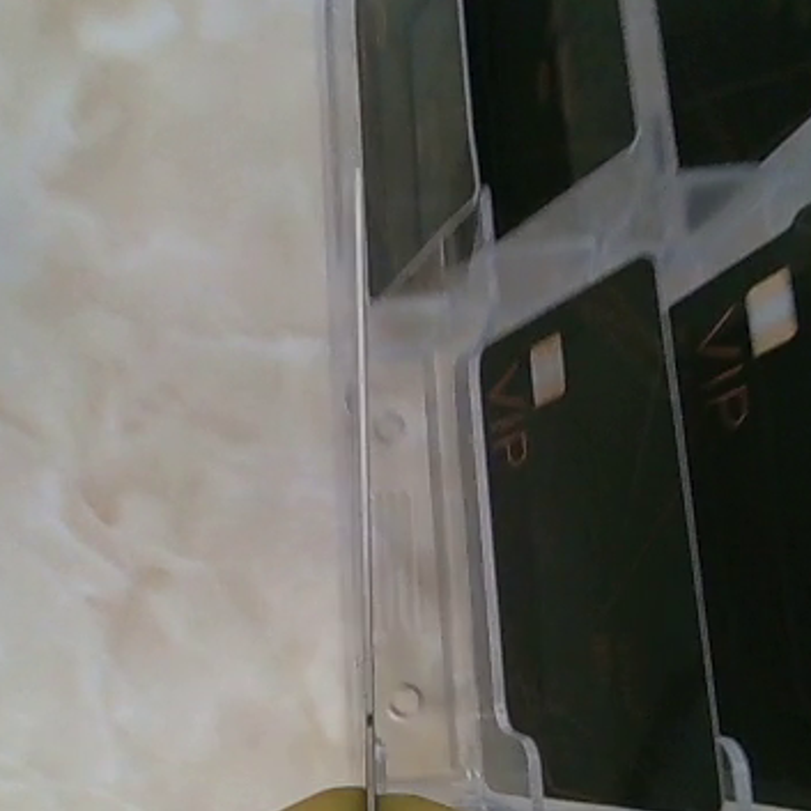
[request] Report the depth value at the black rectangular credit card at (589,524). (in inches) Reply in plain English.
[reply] The estimated depth of the black rectangular credit card at (589,524) from the camera is 5.9 in.
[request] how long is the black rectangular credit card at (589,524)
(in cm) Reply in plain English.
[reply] The overall length of the black rectangular credit card at (589,524) works out to 8.5 cm.
